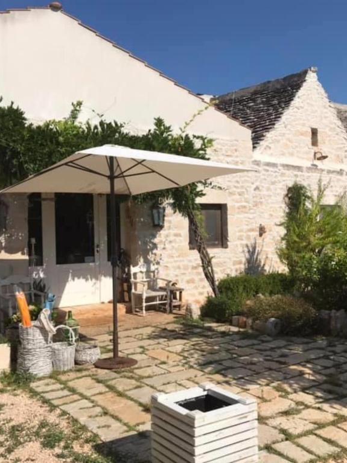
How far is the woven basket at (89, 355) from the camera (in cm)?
589.1
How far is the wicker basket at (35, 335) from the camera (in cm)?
537.9
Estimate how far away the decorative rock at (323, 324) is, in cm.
744.9
